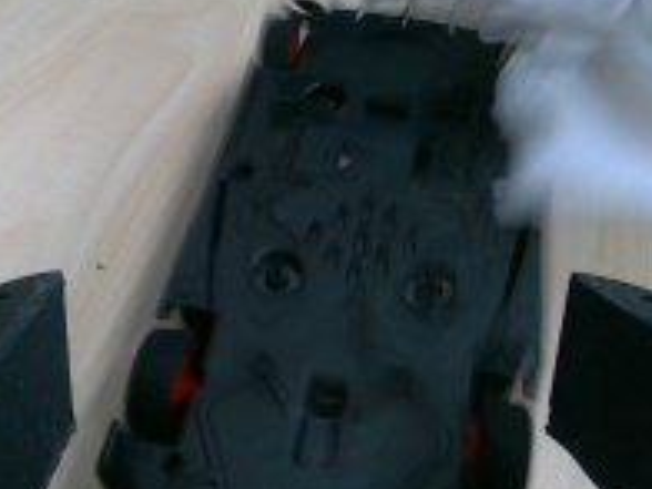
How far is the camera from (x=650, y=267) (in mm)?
211

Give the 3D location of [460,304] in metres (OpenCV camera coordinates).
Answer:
(0.021, 0.010, 0.116)

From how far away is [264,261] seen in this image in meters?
0.12

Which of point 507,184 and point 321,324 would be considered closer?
point 321,324

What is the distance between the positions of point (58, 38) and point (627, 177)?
5.78 inches

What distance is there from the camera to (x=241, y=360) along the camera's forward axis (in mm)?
107

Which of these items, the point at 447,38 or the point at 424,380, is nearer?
the point at 424,380

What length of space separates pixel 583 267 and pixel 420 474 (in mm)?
120

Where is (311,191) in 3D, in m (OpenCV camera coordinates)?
(-0.003, -0.010, 0.131)

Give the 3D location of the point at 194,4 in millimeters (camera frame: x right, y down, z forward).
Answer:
(-41, -73, 220)

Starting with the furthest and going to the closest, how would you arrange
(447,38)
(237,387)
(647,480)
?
(447,38) > (237,387) > (647,480)

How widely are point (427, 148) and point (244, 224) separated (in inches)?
1.55

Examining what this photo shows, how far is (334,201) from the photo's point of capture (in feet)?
0.42

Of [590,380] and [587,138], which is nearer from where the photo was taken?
[590,380]

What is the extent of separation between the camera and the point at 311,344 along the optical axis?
0.11 meters

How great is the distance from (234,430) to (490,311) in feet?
0.15

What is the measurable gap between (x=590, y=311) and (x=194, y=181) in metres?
0.11

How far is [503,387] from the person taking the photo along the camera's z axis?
10.9 cm

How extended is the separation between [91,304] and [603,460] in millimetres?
104

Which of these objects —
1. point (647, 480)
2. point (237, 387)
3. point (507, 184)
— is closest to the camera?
point (647, 480)

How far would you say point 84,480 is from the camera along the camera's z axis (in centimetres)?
12.7

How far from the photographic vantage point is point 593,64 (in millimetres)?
143

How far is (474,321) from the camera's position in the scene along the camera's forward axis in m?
0.11
